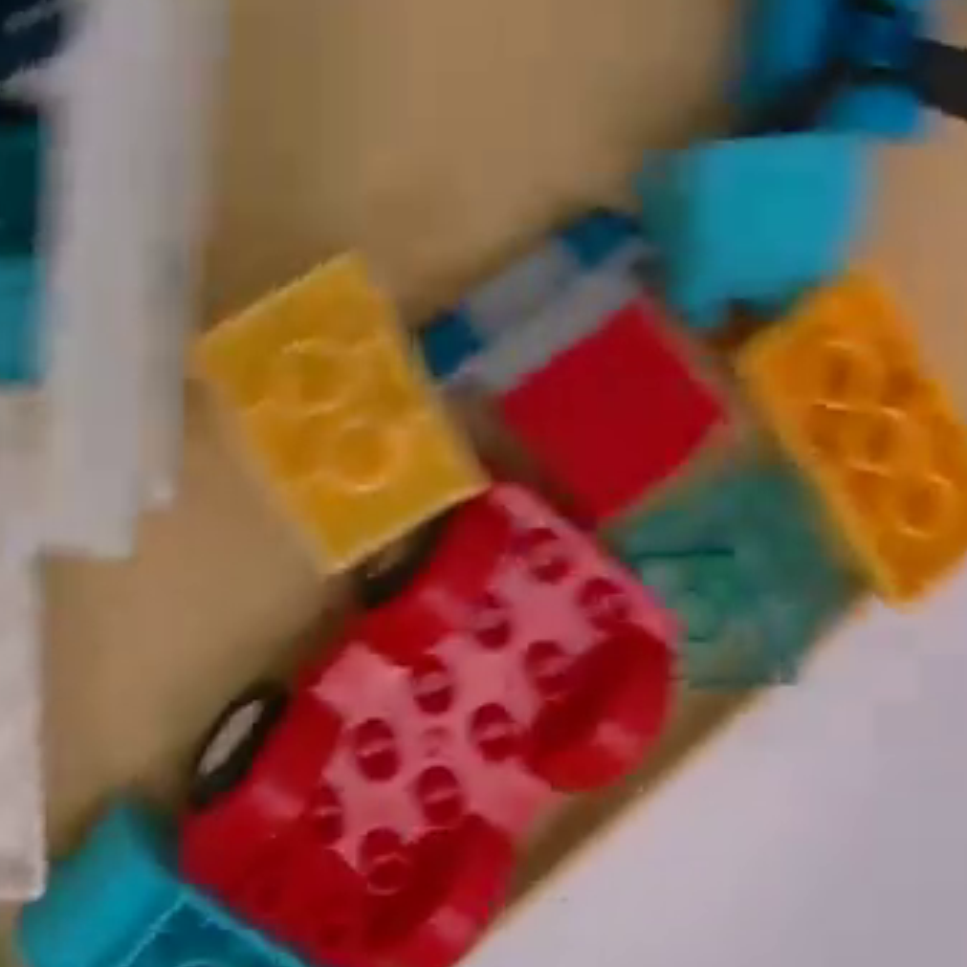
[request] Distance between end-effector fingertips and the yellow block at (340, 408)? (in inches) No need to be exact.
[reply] Estimated at 4 inches.
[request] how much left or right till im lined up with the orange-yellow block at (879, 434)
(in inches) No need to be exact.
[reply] For the orange-yellow block at (879, 434): 3 inches to the right.
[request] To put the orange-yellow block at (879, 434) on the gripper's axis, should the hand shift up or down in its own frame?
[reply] To aim directly at the orange-yellow block at (879, 434), the end effector must shift, in its own frame, down.
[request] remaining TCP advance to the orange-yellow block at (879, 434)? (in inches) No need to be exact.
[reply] 5 inches along the approach axis.
